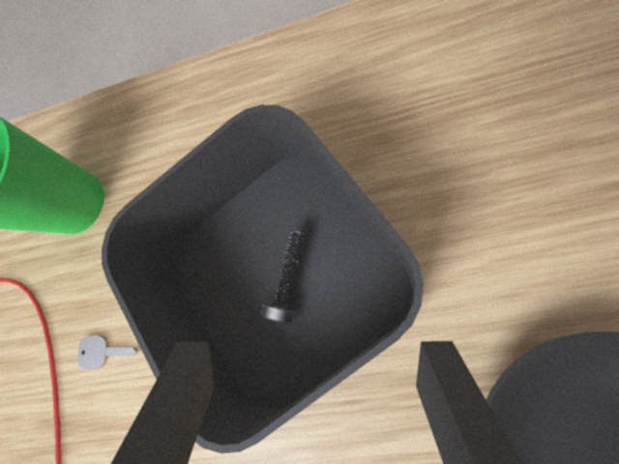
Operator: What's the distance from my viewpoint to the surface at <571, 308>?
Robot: 23.4 centimeters
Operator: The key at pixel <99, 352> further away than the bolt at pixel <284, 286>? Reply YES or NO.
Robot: YES
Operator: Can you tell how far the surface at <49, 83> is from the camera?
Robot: 167.4 centimeters
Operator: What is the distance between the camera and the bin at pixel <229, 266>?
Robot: 29.4 centimeters
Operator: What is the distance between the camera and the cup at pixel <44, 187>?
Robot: 27.6 centimeters
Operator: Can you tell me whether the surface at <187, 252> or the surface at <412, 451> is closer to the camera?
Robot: the surface at <412, 451>
